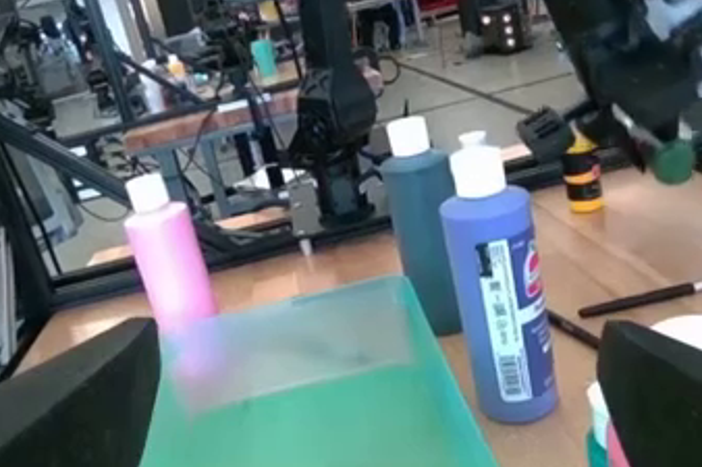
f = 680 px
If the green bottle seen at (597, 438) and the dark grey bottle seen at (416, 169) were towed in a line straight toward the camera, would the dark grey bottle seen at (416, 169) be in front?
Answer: no
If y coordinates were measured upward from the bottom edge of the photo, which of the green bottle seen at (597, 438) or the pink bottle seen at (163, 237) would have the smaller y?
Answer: the green bottle
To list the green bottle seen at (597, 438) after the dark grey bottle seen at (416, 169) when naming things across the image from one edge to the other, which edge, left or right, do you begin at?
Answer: left
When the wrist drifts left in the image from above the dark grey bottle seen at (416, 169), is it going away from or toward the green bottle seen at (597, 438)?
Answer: away from
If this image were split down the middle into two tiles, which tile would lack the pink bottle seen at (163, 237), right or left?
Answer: right
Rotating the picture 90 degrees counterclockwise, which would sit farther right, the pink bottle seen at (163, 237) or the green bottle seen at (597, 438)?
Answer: the green bottle
